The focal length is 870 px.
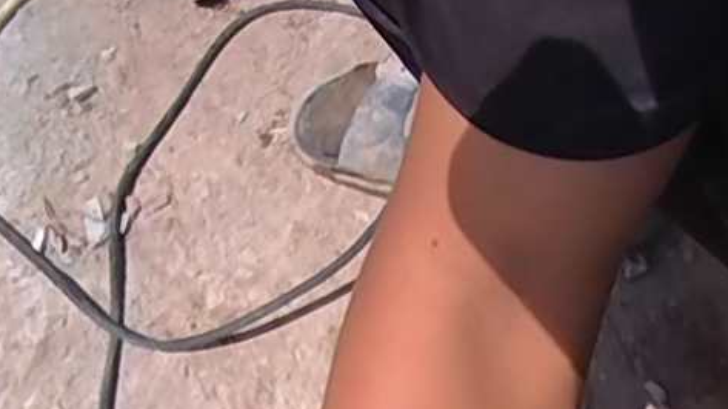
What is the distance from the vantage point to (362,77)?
24.14 inches

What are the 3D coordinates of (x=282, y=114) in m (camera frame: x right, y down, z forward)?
(-0.062, -0.069, 0.659)

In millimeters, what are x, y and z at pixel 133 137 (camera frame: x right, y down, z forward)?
(-172, -50, 640)

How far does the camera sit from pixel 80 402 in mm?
542

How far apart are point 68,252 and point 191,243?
84mm

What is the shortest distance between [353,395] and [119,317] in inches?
14.29

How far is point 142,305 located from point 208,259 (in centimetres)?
5.4

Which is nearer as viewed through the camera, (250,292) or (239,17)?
(250,292)

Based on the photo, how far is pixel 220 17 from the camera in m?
0.707

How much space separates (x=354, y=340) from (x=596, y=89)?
9.9 centimetres

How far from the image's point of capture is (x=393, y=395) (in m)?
0.238

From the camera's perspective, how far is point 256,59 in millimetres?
685

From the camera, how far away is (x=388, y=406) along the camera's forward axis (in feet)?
0.779

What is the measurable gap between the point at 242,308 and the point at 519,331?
0.354m

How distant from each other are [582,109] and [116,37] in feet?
1.845

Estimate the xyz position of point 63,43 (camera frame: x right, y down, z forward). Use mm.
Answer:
(-242, -130, 688)

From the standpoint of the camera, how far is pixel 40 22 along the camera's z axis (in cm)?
69.9

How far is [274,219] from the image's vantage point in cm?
61.2

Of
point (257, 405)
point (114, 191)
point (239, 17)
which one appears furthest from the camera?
point (239, 17)

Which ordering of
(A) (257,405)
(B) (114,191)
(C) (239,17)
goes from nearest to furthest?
(A) (257,405), (B) (114,191), (C) (239,17)

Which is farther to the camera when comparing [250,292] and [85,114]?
[85,114]

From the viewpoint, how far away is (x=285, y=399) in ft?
1.798
